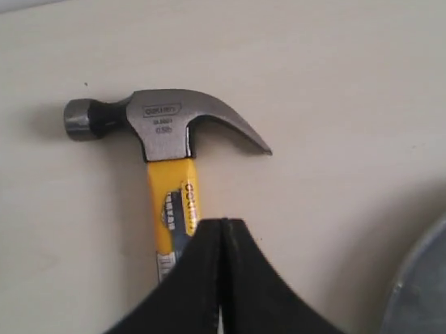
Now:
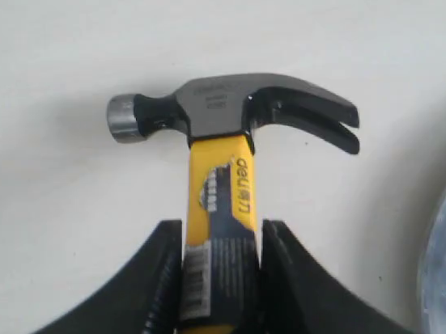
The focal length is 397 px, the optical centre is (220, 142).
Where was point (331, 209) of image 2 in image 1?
hidden
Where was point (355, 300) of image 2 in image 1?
on the gripper
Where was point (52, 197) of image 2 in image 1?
[12, 288]
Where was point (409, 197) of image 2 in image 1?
[360, 289]
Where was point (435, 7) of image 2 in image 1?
[372, 112]
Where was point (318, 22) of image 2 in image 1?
[269, 123]
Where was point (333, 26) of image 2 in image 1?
[283, 127]
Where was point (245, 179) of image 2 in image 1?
moved
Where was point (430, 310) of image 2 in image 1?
out of view
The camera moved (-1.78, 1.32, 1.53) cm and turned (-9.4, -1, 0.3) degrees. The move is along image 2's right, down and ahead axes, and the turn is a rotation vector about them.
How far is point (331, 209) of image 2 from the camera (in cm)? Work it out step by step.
In image 1: hidden, so can't triangulate
Depth by eye ≈ 20.3 cm
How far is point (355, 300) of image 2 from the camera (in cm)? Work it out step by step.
In image 1: it moves with the camera, so can't triangulate
Depth by eye ≈ 7.6 cm
